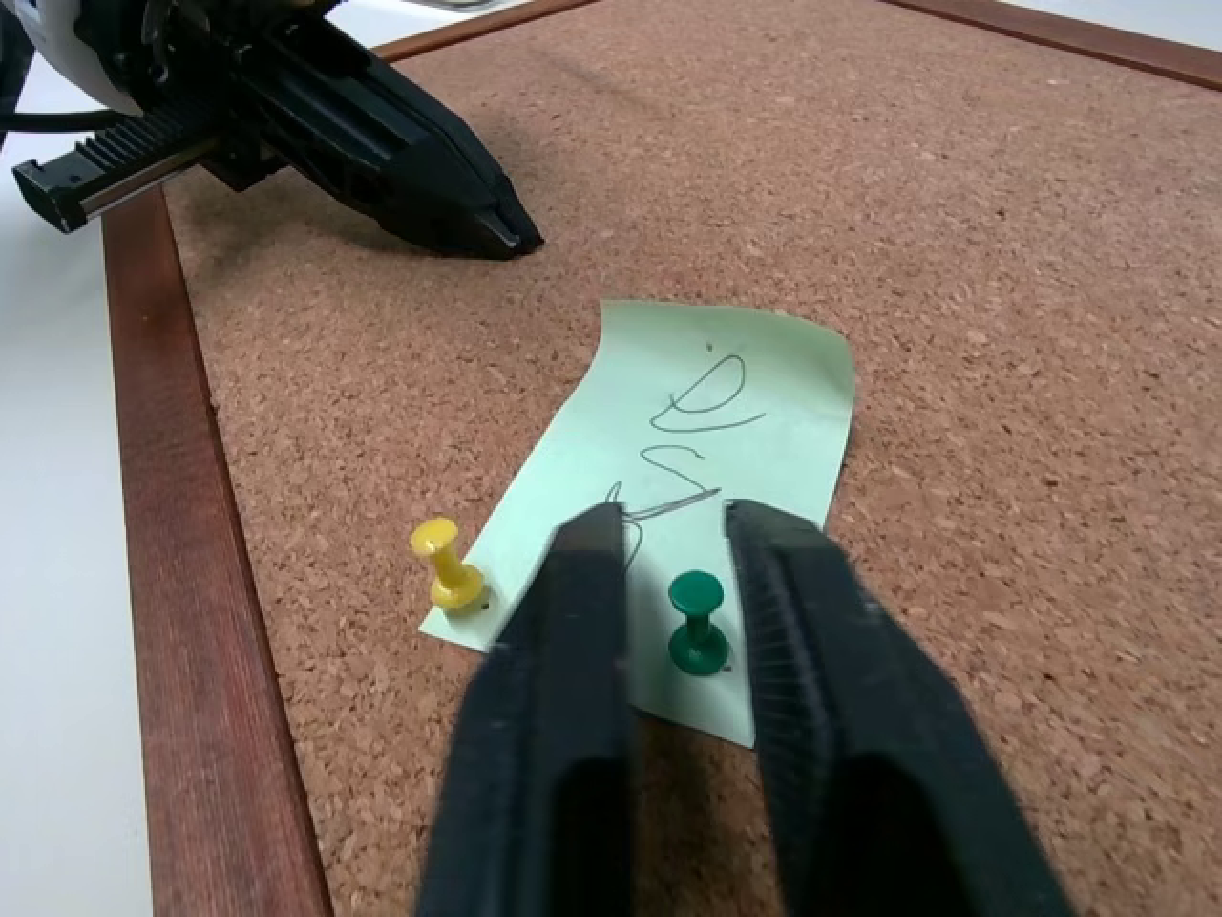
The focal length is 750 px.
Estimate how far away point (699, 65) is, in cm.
25.2
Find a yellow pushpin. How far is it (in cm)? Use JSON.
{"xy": [443, 564], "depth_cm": 10.1}
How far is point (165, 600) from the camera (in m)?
0.118
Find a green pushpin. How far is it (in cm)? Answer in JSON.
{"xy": [695, 614], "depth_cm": 9.1}
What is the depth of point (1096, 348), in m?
0.133
